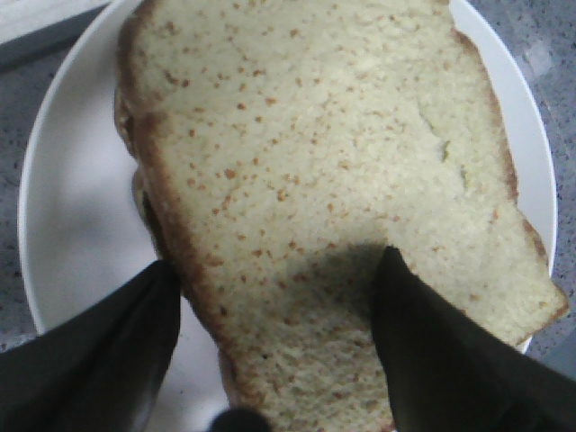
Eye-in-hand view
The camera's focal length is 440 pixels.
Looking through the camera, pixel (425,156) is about thirteen centimetres away.
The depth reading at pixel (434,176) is thirteen centimetres.
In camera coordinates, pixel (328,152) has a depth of twelve centimetres.
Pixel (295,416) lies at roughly twelve centimetres from the camera.
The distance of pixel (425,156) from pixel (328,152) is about three centimetres.
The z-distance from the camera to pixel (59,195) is thirteen centimetres.
